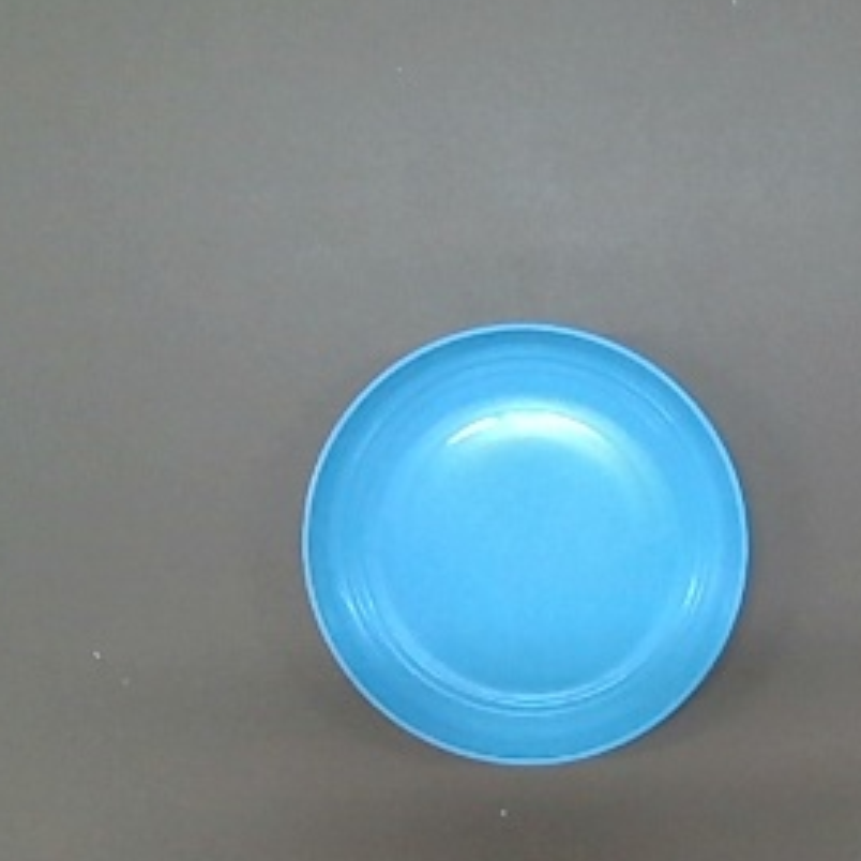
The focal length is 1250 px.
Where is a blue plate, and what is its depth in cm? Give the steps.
Location: (528, 505)
Endpoints: (303, 544), (746, 544)
Apparent size = 746 − 303 = 443 px
Real size ≈ 19.8 cm
Depth = focal length × real size ÷ apparent size = 1250 × 19.8 ÷ 443 = 55.9 cm
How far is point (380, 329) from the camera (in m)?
0.564
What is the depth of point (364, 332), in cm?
56.5
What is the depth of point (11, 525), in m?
0.579
